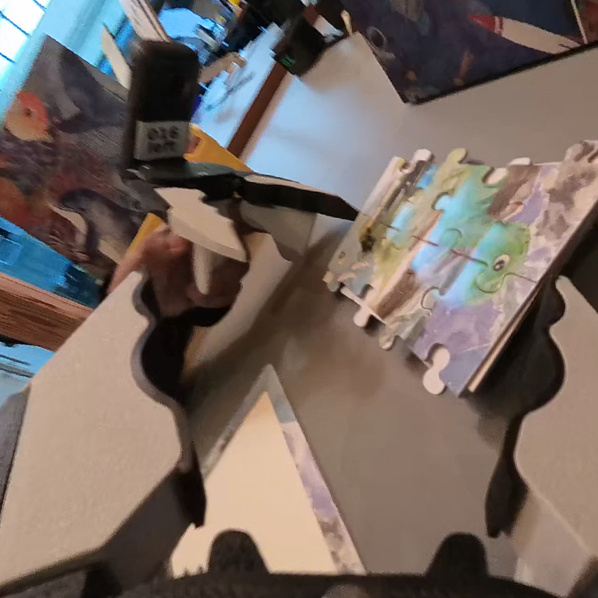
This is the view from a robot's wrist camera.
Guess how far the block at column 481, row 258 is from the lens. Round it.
Around 17 centimetres.
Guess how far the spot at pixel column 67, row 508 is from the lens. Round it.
Around 7 centimetres.
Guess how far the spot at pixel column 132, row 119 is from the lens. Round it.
Around 33 centimetres.
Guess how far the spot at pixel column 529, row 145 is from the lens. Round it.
Around 21 centimetres.
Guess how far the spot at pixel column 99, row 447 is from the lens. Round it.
Around 8 centimetres.
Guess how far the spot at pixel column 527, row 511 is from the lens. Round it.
Around 6 centimetres.
